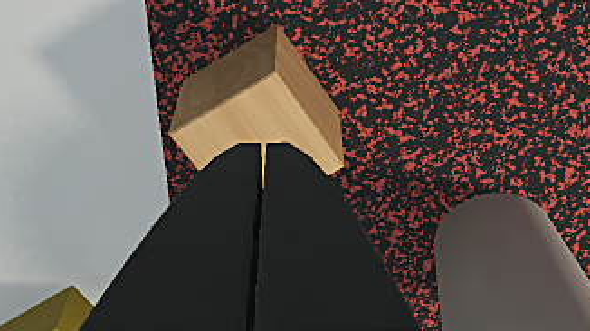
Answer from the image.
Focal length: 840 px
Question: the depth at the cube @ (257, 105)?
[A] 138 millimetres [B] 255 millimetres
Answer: [B]

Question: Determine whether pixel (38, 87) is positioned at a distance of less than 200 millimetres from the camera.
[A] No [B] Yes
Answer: [A]

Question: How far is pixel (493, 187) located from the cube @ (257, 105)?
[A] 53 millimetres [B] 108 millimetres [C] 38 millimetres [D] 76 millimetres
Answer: [B]

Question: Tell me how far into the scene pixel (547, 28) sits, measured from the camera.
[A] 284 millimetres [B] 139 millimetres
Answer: [A]

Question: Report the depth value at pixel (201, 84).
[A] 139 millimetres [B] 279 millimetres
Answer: [B]

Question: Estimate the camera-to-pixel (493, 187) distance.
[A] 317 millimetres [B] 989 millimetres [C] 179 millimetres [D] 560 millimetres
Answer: [A]

